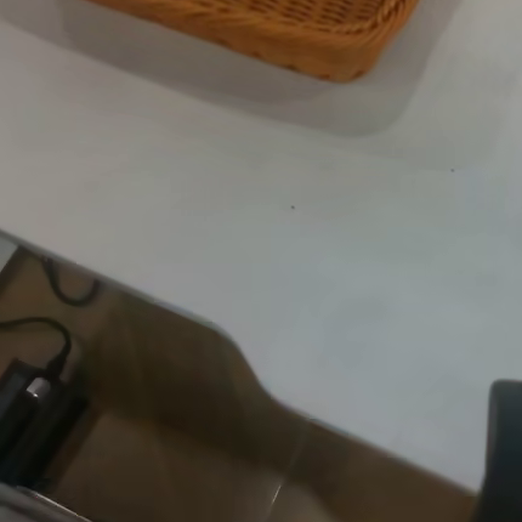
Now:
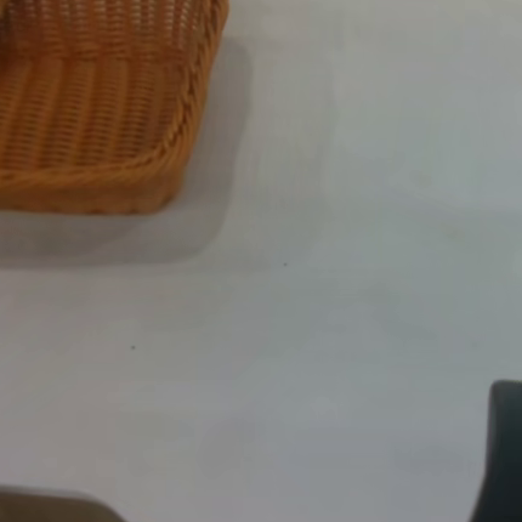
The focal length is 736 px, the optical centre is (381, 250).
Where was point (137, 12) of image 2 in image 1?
out of view
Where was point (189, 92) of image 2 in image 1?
out of view
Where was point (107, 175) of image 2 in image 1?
[316, 35]
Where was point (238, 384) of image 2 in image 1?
[378, 271]
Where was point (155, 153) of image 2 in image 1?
[367, 25]
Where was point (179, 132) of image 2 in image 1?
[394, 9]
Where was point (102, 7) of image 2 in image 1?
out of view
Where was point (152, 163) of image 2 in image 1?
[361, 34]
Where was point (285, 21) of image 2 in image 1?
out of view
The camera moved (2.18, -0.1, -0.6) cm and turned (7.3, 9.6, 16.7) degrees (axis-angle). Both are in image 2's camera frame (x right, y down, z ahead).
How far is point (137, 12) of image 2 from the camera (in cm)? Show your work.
In image 1: out of view, so can't triangulate
Depth ≈ 51.5 cm
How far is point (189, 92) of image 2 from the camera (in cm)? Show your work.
In image 1: out of view, so can't triangulate
Depth ≈ 42.0 cm
